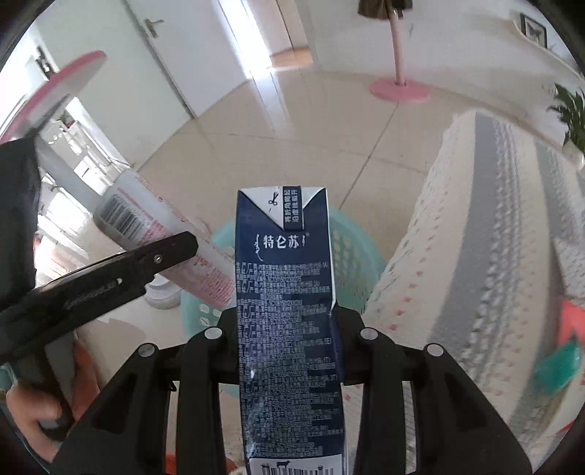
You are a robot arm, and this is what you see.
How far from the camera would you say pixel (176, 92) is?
Around 52.7 in.

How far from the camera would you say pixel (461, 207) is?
Around 6.9 in.

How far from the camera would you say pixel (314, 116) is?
Around 41.0 in.

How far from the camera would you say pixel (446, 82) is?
Around 35.8 in.

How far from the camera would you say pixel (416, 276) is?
Around 6.5 in.

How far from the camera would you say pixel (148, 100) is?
Around 46.8 in.

